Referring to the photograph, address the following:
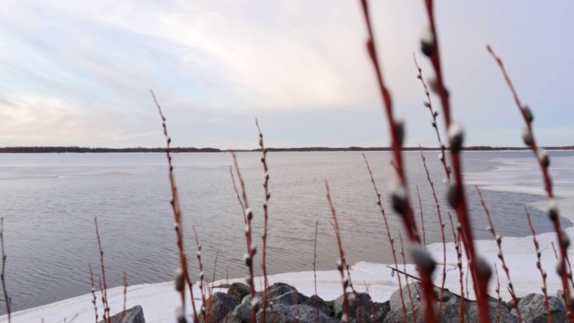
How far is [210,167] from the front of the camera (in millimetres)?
53864

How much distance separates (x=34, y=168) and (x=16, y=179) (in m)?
18.9

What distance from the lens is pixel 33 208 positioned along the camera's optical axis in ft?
58.6

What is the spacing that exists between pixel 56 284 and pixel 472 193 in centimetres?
1778

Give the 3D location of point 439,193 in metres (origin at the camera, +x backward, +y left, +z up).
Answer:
(-18.24, -6.77, -1.43)

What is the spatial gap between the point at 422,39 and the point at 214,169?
50.5m

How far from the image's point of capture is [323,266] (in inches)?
378

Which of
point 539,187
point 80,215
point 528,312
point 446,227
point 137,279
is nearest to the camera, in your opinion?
point 528,312

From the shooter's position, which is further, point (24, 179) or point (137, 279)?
point (24, 179)

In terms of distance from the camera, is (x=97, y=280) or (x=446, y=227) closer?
(x=97, y=280)

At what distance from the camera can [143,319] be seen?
5.23 m

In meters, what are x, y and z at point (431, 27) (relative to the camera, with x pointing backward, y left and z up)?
(-0.46, -0.16, 0.15)

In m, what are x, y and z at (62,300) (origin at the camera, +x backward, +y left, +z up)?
(-7.93, 4.00, -2.52)

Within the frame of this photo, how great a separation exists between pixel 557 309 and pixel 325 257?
20.2 feet

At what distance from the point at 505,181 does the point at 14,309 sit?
24.5 metres

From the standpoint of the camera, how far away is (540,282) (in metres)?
7.00

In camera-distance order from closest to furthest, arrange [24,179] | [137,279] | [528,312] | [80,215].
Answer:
1. [528,312]
2. [137,279]
3. [80,215]
4. [24,179]

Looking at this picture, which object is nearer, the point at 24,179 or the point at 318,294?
the point at 318,294

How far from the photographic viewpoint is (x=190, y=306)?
22.6ft

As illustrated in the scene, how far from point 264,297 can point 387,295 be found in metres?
5.97

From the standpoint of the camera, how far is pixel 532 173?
2998 centimetres

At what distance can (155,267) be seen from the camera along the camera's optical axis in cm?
976

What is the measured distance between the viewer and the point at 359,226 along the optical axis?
12748 mm
